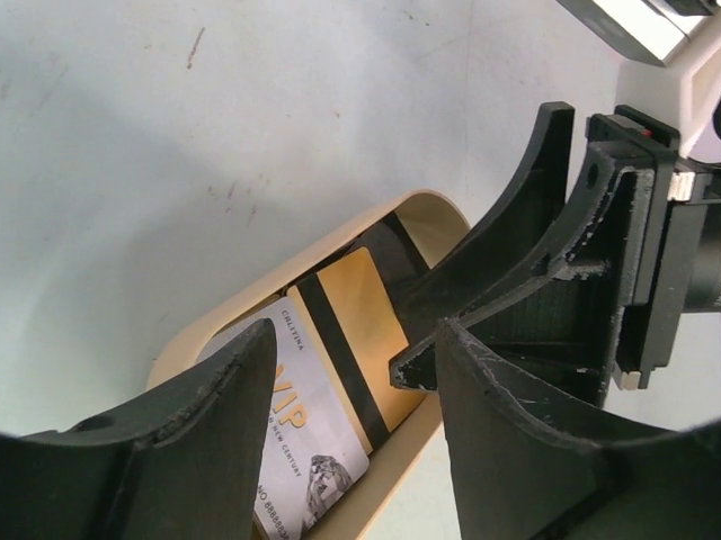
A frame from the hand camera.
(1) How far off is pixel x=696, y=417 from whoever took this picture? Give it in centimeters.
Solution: 60.1
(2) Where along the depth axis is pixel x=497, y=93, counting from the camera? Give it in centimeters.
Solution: 40.7
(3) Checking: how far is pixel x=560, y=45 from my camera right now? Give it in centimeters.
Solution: 51.5
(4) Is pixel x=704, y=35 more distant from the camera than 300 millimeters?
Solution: No
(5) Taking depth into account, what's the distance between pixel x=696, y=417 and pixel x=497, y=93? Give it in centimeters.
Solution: 49.2
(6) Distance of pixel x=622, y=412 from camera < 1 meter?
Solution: Yes
